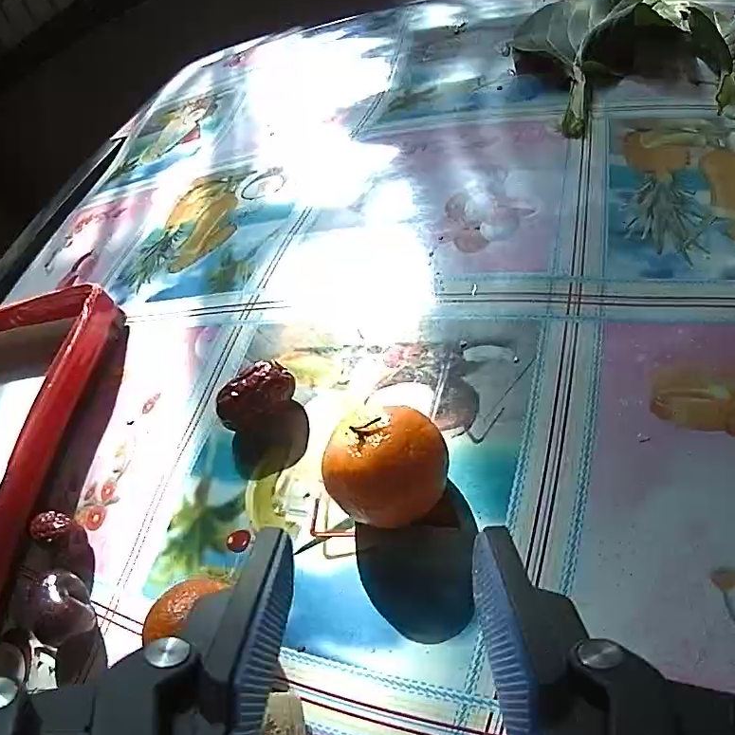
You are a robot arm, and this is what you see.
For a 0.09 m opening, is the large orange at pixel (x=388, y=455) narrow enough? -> yes
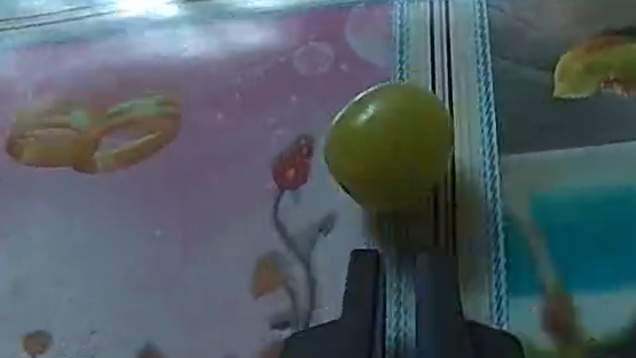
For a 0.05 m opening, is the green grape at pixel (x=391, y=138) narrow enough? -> yes
